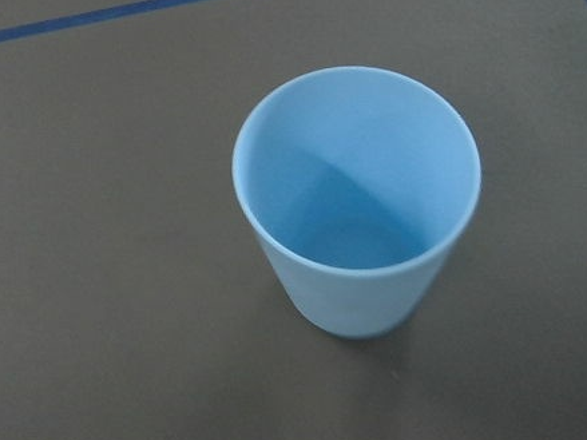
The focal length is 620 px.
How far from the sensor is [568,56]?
0.318 meters

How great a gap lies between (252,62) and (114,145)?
8.5cm

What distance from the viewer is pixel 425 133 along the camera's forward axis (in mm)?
214

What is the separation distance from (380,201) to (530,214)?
0.071 m

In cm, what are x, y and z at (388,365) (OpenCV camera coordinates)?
(3.7, 5.7, 24.6)

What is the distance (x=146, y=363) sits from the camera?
0.833 feet

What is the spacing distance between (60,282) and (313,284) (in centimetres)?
13.5

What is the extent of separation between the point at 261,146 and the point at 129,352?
107mm

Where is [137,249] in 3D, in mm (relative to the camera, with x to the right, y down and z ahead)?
(-70, 13, 279)

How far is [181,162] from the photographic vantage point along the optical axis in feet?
0.985

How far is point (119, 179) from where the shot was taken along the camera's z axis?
0.976ft

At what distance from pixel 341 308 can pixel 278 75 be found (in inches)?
6.20

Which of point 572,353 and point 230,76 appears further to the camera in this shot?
point 230,76

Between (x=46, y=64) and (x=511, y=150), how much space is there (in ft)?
0.815

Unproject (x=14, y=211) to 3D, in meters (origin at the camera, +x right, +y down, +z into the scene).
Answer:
(-0.131, -0.004, 0.292)

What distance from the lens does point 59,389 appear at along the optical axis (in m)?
0.251

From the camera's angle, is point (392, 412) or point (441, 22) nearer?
point (392, 412)

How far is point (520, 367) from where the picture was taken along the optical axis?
0.797 feet

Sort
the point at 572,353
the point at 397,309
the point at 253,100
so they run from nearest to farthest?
the point at 397,309 < the point at 572,353 < the point at 253,100

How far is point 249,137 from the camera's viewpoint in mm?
201

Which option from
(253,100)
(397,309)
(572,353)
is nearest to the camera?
(397,309)

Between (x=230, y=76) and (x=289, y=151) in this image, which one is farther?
(x=230, y=76)

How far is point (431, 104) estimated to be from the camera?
205mm
